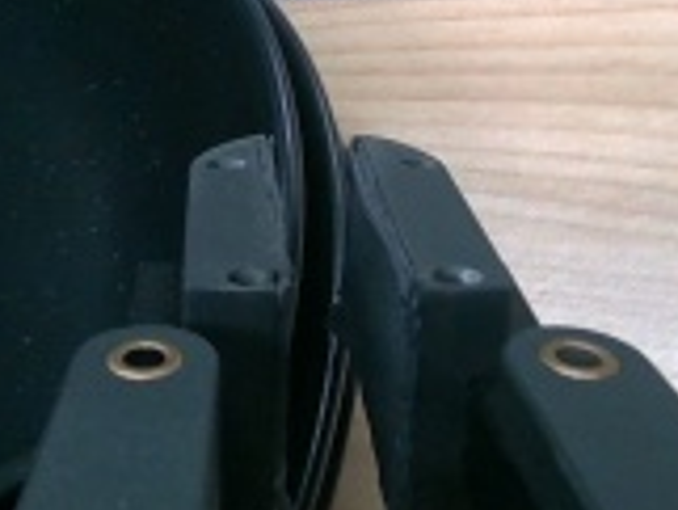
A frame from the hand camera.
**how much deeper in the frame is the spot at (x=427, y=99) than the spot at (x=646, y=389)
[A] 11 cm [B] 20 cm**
A

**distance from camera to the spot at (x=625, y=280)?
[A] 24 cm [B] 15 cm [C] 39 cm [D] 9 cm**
B

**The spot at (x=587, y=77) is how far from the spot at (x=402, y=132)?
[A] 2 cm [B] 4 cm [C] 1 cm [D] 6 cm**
B

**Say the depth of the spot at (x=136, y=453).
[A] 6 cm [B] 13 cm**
A

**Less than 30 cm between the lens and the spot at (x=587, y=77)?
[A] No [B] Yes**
B

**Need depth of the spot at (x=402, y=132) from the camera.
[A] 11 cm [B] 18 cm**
B

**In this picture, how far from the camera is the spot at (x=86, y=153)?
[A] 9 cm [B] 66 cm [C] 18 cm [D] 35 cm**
C

